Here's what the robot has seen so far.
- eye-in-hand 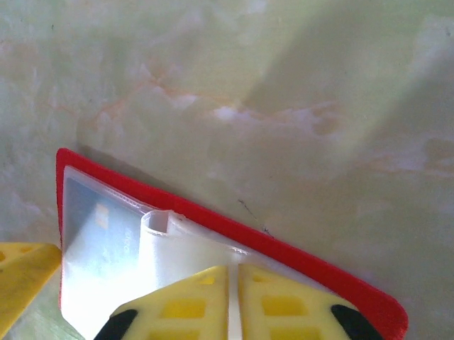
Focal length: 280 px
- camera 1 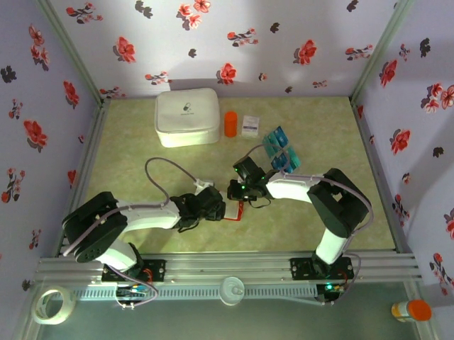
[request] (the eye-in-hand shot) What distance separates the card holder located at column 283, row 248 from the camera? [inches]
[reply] 3.6 in
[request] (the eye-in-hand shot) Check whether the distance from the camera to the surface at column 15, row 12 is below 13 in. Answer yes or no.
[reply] Yes
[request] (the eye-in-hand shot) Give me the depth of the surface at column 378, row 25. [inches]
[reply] 2.8 in
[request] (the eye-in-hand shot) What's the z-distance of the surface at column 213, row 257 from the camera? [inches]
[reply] 3.9 in
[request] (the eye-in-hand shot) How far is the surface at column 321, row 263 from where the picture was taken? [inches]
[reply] 3.4 in
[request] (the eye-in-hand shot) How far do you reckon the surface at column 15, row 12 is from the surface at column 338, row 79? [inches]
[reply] 6.8 in
